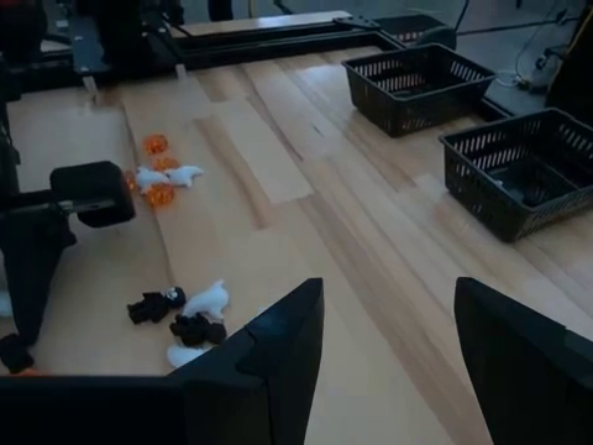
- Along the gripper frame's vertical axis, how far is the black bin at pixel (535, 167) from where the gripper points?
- down: 38 mm
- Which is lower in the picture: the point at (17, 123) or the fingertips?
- the fingertips
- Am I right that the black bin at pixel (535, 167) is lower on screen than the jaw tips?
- no
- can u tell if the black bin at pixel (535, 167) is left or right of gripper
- right
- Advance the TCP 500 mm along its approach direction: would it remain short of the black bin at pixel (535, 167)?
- no
